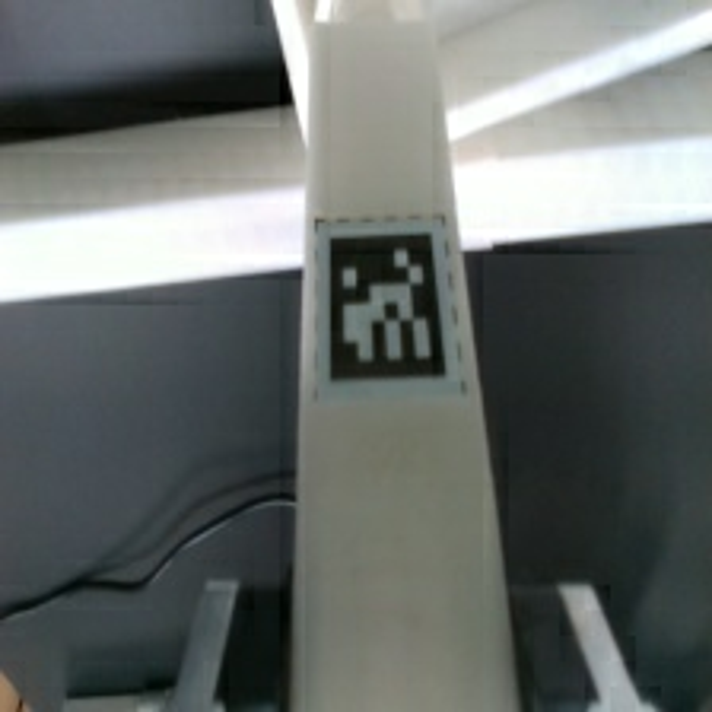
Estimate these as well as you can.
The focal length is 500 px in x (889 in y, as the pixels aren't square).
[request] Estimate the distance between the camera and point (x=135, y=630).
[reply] 0.36 m
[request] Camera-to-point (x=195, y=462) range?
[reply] 0.28 m
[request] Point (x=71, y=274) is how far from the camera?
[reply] 0.18 m
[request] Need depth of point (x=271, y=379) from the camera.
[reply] 0.25 m
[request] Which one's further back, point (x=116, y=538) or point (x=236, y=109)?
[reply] point (x=116, y=538)
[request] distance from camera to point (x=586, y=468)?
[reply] 0.29 m
